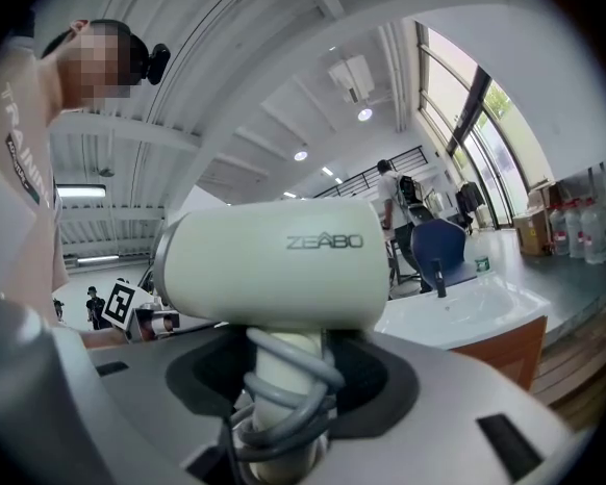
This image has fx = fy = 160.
<question>For pixel <230, 306> and pixel <363, 169>, which is farther from the camera? Format: JSON</question>
<answer>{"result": "pixel <363, 169>"}</answer>
<question>For pixel <156, 302> and pixel <228, 282>, which is farther from the camera? Format: JSON</question>
<answer>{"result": "pixel <156, 302>"}</answer>
<question>For pixel <219, 239> and pixel <253, 166>, which is farther from the camera? Format: JSON</question>
<answer>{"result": "pixel <253, 166>"}</answer>
<question>Less than 4 inches between the lens and pixel <241, 301>? Format: JSON</question>
<answer>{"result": true}</answer>
<question>How far does pixel <230, 306> sit from pixel <156, 302>? (in inches) Format: JSON</question>
<answer>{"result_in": 10.2}</answer>
<question>Say how far pixel <253, 166> is from pixel <241, 301>. (in inches) Format: JSON</question>
<answer>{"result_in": 322.0}</answer>
